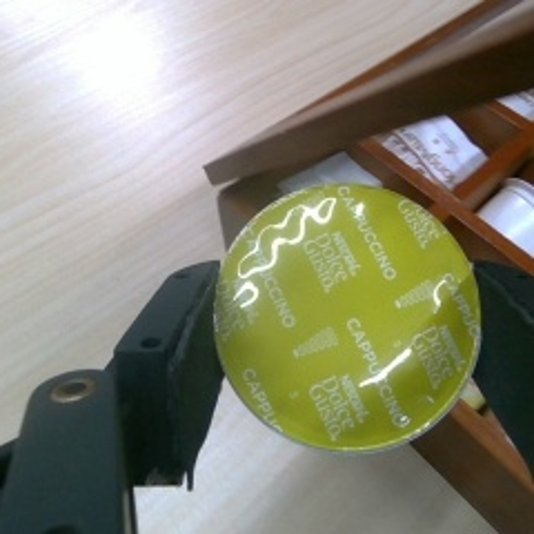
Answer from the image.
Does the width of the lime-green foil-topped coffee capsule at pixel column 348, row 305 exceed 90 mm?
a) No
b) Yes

a)

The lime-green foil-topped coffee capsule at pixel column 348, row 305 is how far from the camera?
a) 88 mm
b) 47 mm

a)

